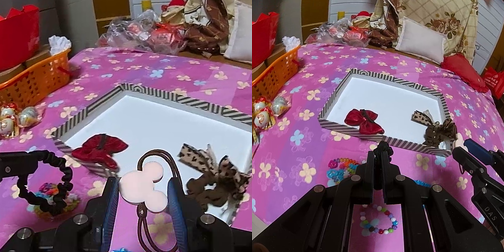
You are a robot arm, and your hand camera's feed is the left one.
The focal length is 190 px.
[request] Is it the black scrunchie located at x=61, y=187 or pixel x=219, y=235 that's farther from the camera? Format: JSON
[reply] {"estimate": "black scrunchie located at x=61, y=187"}
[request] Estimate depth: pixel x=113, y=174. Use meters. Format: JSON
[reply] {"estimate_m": 0.244}
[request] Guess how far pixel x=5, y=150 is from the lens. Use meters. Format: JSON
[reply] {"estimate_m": 0.383}
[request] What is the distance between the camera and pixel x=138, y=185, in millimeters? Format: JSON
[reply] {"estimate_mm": 123}
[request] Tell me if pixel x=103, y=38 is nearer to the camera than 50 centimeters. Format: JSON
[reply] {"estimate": false}
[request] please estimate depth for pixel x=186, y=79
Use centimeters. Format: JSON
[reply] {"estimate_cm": 52.8}
